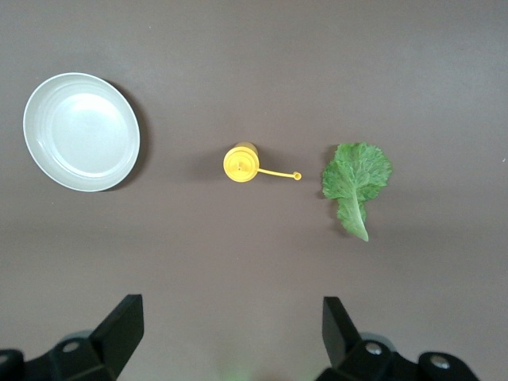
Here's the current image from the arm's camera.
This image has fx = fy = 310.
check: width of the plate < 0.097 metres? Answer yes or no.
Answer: no
